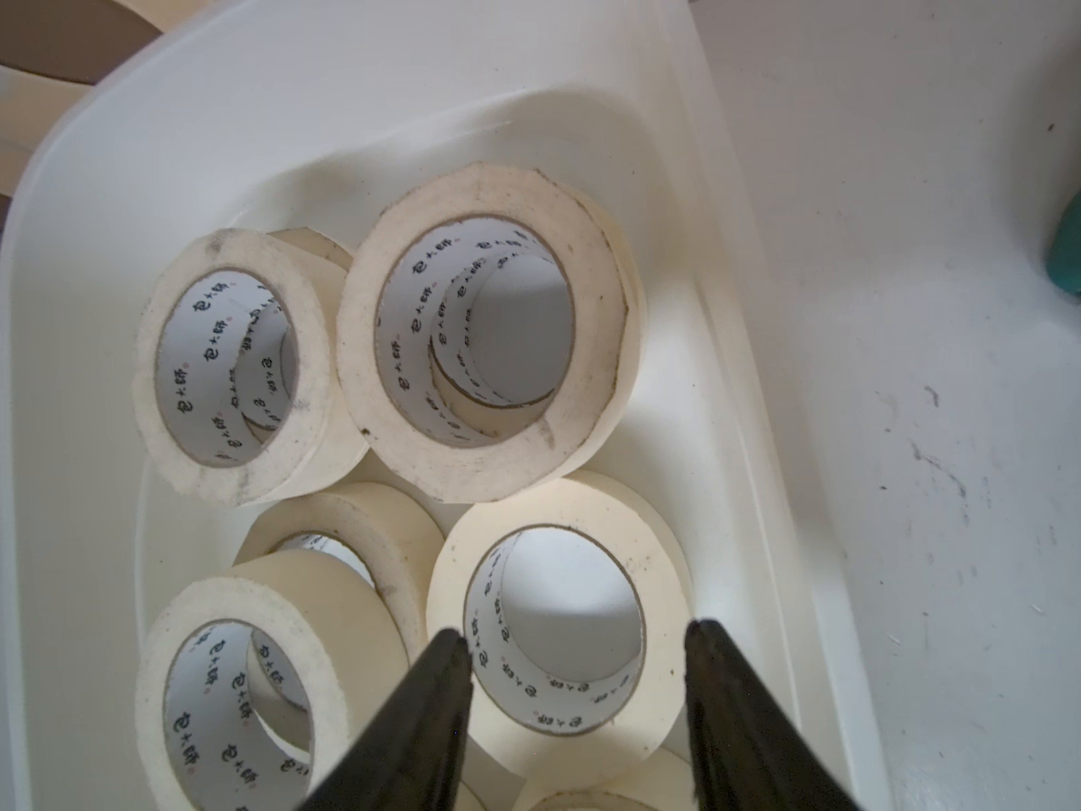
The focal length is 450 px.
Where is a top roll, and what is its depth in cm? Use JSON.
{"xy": [228, 350], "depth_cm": 23.5}
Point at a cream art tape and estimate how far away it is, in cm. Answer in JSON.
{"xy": [494, 302], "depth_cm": 23.8}
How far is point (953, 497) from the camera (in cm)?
19.0
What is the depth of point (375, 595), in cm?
20.6
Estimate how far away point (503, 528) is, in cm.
19.9
